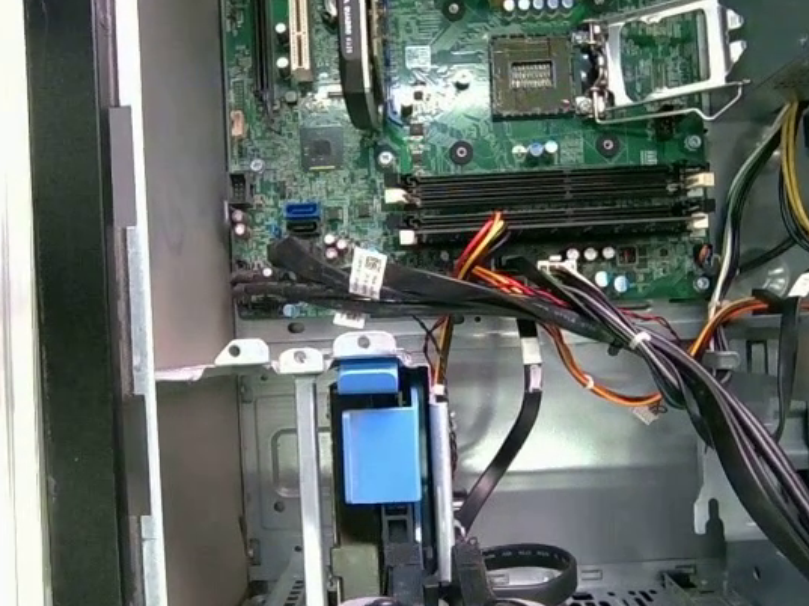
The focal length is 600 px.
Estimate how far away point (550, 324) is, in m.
0.255
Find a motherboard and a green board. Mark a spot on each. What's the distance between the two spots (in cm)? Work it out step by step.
Motherboard: pixel (406, 101), depth ≈ 30.1 cm
Green board: pixel (436, 53), depth ≈ 30.6 cm
Gap across the image ≈ 3.1 cm
Depth gap = 30.6 - 30.1 = 0.5 cm
Straight-line distance = √(gap across the image² + depth gap²) = √(3.1² + 0.5²) = 3.1 cm
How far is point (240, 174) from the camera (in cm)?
30.0
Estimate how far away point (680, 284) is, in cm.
30.3
